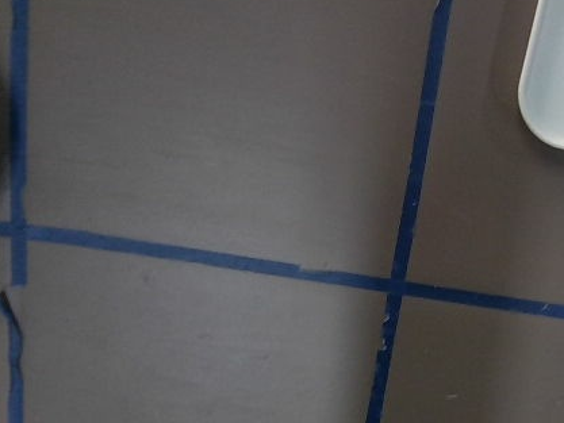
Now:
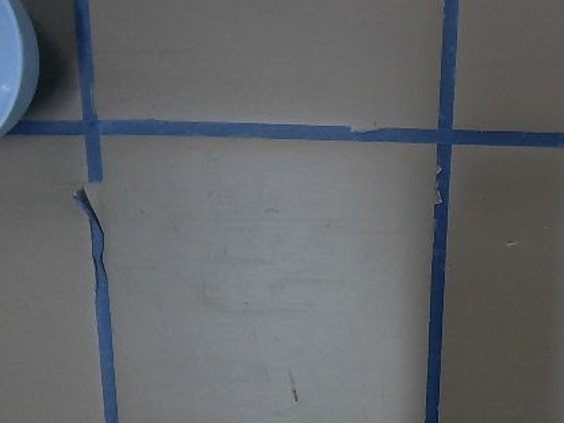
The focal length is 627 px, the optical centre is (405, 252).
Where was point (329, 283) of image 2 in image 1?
[259, 412]
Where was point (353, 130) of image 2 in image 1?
[302, 269]
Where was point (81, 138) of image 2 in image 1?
[7, 240]
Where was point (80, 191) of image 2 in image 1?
[1, 293]
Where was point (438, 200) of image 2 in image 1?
[383, 347]
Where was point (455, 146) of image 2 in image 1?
[405, 297]
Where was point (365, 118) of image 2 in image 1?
[316, 258]
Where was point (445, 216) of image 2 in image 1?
[388, 363]
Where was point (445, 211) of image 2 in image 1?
[388, 358]
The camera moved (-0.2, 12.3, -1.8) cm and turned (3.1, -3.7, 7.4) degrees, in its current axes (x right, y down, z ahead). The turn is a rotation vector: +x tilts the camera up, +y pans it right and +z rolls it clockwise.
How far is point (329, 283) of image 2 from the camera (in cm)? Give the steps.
Match in image 1: (259, 412)
Lens distortion: small
Corrected for the turn = (259, 412) rotated by (-3.1, 3.7, -7.4) degrees = (323, 462)
Disparity in y = 462 − 283 = 179 px
Pixels from centre = 462 − 252 = 210 px
Depth = (focal length × move down − pixels from centre × move ahead) ÷ disparity = (627 × 12.3 − 210 × (-1.8)) ÷ 179 = (7712.1 − (-378)) ÷ 179 = 8090.1 ÷ 179 = 45.2 cm
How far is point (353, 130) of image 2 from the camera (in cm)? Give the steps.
Match in image 1: (302, 269)
Lens distortion: small
Corrected for the turn = (302, 269) rotated by (-3.1, 3.7, -7.4) degrees = (348, 313)
Disparity in y = 313 − 130 = 183 px
Pixels from centre = 313 − 252 = 61 px
Depth = (focal length × move down − pixels from centre × move ahead) ÷ disparity = (627 × 12.3 − 61 × (-1.8)) ÷ 183 = (7712.1 − (-109.8)) ÷ 183 = 7821.9 ÷ 183 = 42.7 cm
